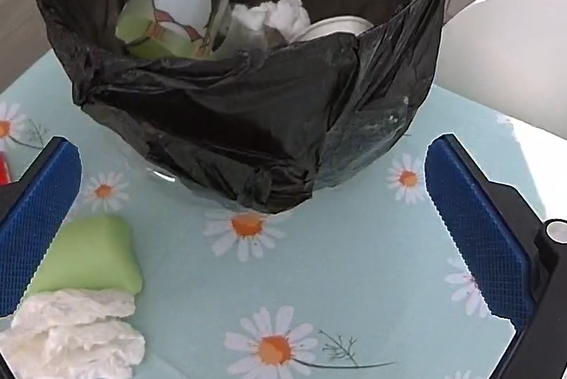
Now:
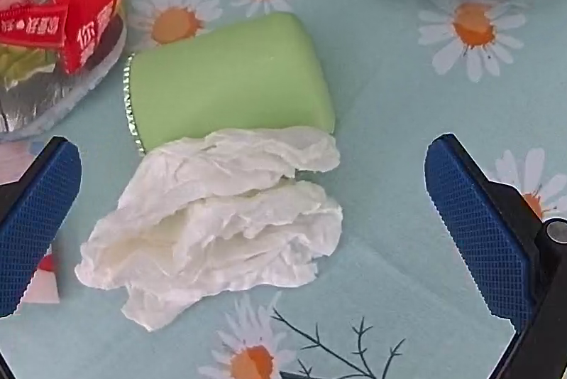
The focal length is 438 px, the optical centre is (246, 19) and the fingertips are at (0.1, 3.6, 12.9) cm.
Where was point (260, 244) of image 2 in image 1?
[94, 354]
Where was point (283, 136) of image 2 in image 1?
[97, 295]
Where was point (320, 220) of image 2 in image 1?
[130, 343]
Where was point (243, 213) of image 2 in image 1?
[75, 336]
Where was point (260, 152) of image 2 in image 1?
[83, 304]
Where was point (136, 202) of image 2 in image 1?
[20, 324]
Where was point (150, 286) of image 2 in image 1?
[31, 372]
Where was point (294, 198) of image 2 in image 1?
[107, 329]
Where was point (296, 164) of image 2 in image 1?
[103, 312]
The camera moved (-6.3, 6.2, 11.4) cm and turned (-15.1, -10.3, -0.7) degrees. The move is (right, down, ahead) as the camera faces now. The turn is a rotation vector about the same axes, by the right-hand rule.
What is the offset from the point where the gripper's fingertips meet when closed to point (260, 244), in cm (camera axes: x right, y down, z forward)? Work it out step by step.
In image 1: (94, 354)
Lens distortion: too large to triangulate
Depth by eye ≈ 15.6 cm
Right of the camera ≈ 0.5 cm
Down from the camera ≈ 8.9 cm
From the fingertips = (right, down, depth) - fingertips = (0.5, 8.9, 15.6) - (0.1, 3.6, 12.9) = (0.4, 5.3, 2.7) cm
Is that point where the fingertips would close? no
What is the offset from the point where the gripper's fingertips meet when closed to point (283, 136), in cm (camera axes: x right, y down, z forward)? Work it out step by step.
In image 1: (97, 295)
Lens distortion: too large to triangulate
Depth by eye ≈ 15.2 cm
Right of the camera = (x - centre x) · depth / focal length = (283 - 246) · 15.2 / 438 = 1.3 cm
Down from the camera = (y - centre y) · depth / focal length = (136 - 19) · 15.2 / 438 = 4.1 cm
From the fingertips = (right, down, depth) - fingertips = (1.3, 4.1, 15.2) - (0.1, 3.6, 12.9) = (1.2, 0.5, 2.3) cm
Is that point where the fingertips would close? no
